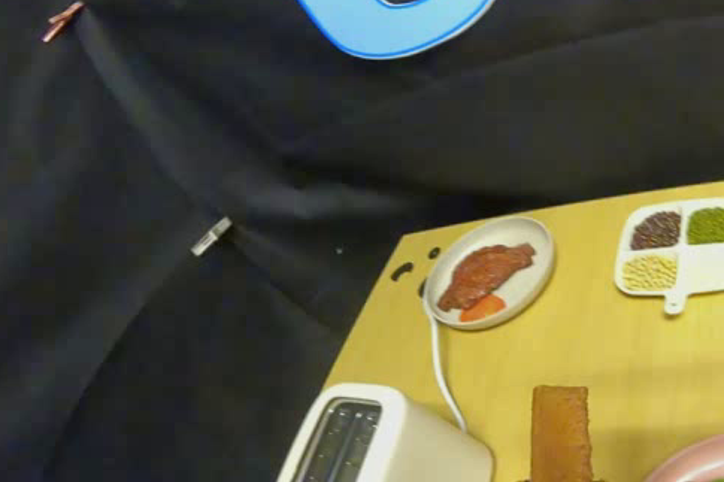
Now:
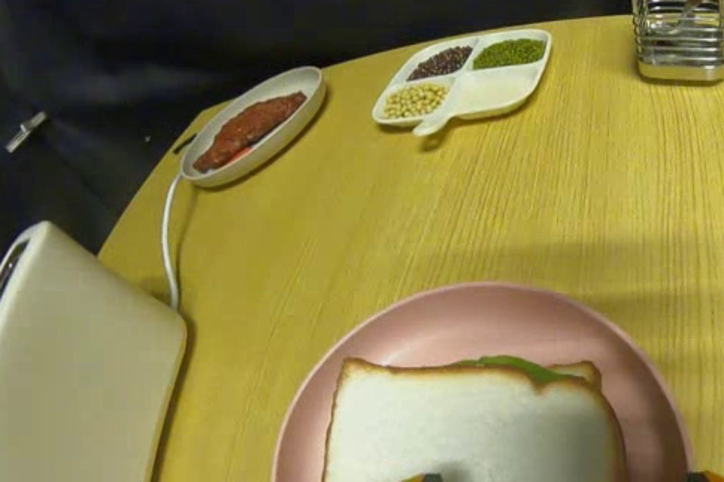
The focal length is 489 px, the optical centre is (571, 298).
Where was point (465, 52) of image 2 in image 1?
[674, 220]
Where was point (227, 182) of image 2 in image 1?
[484, 327]
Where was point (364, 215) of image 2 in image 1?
[635, 369]
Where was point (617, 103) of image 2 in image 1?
out of view
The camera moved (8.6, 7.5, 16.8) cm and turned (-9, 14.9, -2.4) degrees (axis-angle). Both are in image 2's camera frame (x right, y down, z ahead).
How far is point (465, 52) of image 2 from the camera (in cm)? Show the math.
Match in image 1: (674, 220)
Lens distortion: too large to triangulate
Depth by eye ≈ 43.6 cm
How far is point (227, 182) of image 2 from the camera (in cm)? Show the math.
Match in image 1: (484, 327)
Lens distortion: too large to triangulate
Depth by eye ≈ 41.1 cm
